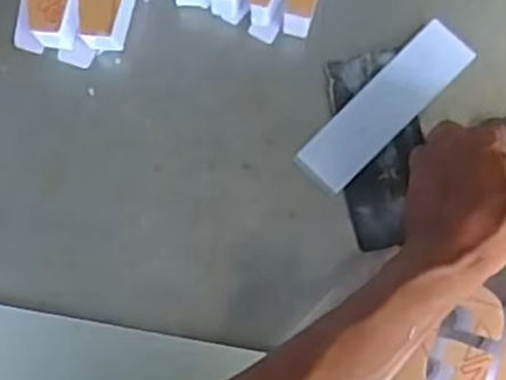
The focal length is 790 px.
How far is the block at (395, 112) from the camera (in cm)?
54.9
